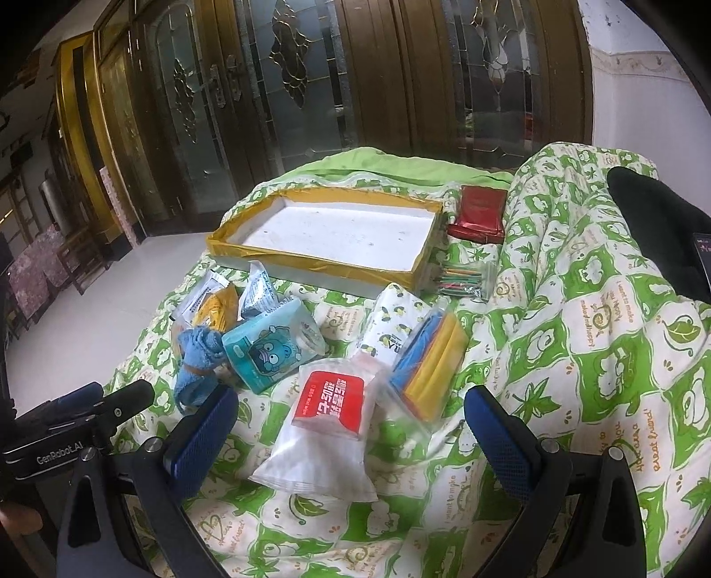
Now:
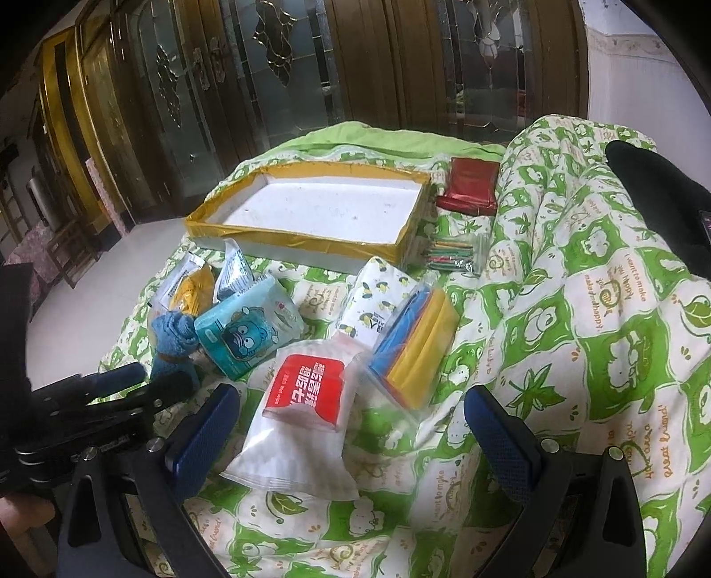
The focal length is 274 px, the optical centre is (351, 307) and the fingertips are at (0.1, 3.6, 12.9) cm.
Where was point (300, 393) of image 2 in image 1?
[325, 405]
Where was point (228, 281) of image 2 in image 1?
[253, 300]
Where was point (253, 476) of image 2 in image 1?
[280, 480]
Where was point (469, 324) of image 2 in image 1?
[477, 346]
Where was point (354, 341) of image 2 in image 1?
[375, 359]
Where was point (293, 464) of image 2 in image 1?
[318, 469]
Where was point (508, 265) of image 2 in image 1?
[513, 291]
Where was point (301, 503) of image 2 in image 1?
[322, 506]
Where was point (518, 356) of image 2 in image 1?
[521, 373]
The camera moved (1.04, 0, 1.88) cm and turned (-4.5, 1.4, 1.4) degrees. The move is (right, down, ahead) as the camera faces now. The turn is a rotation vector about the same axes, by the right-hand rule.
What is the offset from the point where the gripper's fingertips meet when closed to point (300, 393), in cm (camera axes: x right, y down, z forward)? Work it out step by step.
Same point in image 1: (325, 405)
Lens distortion: too large to triangulate
Estimated depth ≈ 14.9 cm
Right of the camera ≈ -2.9 cm
Down from the camera ≈ 4.9 cm
Offset = (right, down, depth) - fingertips = (-2.9, 4.9, 14.9) - (0.1, 3.6, 12.9) = (-3.0, 1.3, 2.0) cm
Between the fingers? no
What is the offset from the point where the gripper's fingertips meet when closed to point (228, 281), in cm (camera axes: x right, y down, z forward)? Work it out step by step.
Same point in image 1: (253, 300)
Lens distortion: too large to triangulate
Estimated depth ≈ 22.7 cm
Right of the camera ≈ -11.0 cm
Down from the camera ≈ -2.3 cm
Offset = (right, down, depth) - fingertips = (-11.0, -2.3, 22.7) - (0.1, 3.6, 12.9) = (-11.1, -5.9, 9.8) cm
Between the fingers? no
